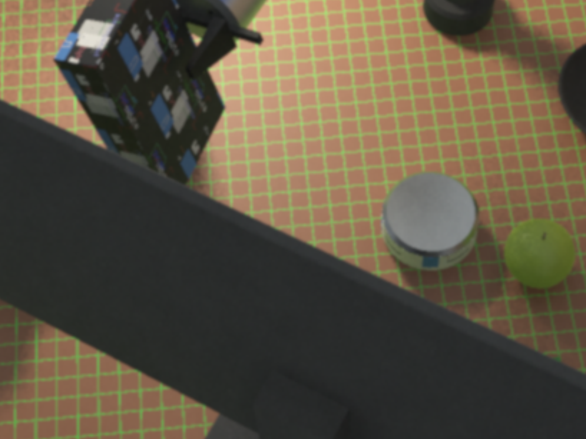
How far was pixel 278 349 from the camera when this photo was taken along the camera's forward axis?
2.788ft

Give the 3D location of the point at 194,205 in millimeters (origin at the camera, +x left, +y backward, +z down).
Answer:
(52, -725, -8)

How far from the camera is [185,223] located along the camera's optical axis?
29.66 inches

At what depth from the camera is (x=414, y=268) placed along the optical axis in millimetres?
1222

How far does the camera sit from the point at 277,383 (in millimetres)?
880

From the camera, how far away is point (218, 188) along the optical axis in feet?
4.153

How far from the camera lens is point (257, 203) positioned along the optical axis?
4.124ft

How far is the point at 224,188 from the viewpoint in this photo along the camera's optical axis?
1.266 meters

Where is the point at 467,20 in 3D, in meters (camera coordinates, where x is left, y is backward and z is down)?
(-0.167, -1.307, -0.190)

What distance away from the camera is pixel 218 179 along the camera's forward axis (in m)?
1.270

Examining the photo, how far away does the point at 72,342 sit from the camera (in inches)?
47.27
